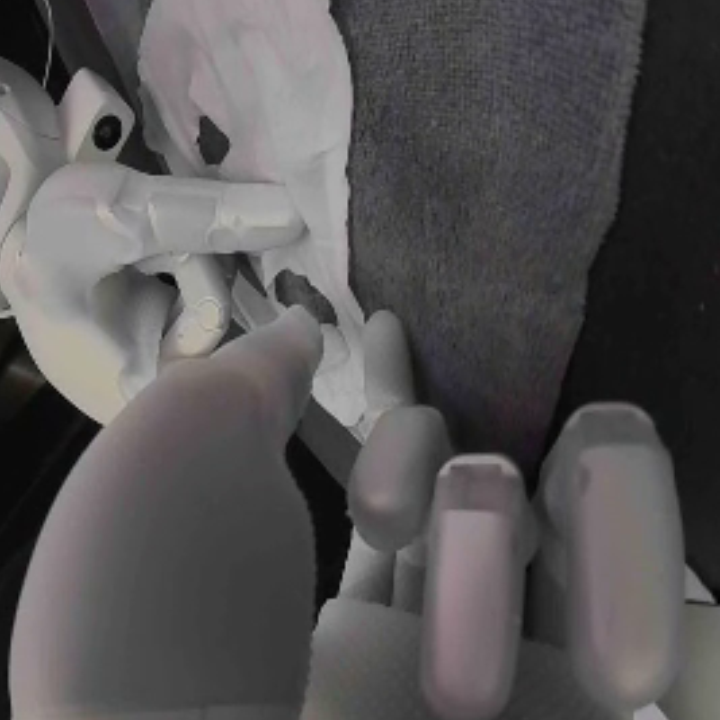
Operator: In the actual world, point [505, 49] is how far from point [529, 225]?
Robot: 1.1 inches.
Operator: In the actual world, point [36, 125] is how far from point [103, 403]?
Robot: 5.1 inches.
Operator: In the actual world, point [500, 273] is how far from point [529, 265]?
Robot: 0.3 inches.
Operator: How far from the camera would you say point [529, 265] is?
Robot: 2.9 inches.
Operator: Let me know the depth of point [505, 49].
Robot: 2.2 inches.
